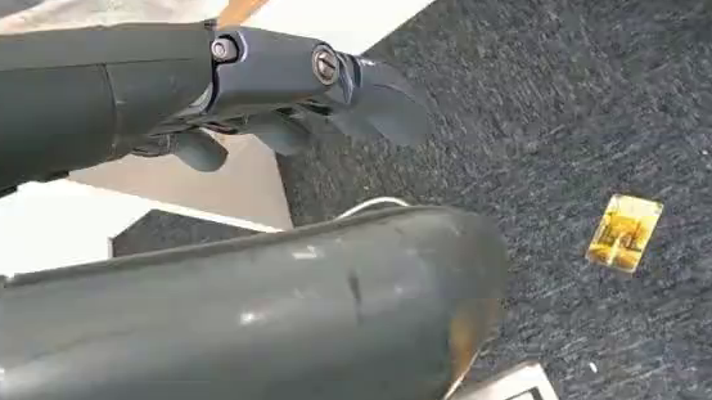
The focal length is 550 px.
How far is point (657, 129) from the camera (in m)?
0.628
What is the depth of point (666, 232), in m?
0.590
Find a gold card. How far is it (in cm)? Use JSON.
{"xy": [623, 232], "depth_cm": 61.5}
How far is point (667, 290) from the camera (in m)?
0.571
